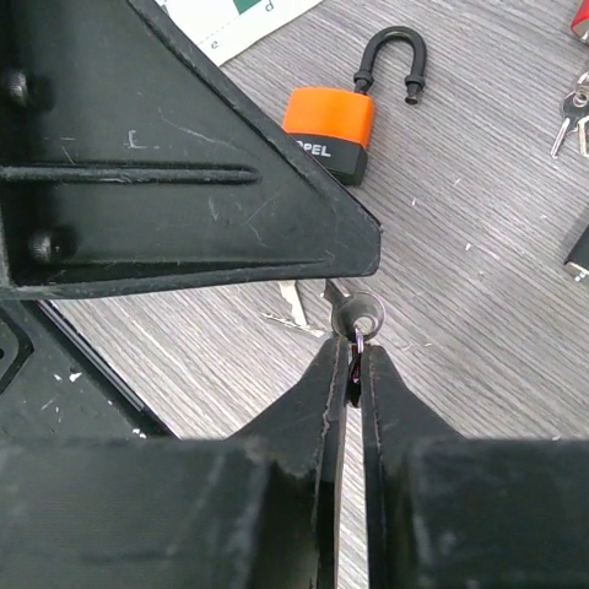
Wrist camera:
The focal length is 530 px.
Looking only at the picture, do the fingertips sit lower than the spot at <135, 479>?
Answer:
no
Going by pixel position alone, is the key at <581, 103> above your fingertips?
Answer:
yes
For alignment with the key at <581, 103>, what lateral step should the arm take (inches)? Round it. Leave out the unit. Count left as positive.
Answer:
-4
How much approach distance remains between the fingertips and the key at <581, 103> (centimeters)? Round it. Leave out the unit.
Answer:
14
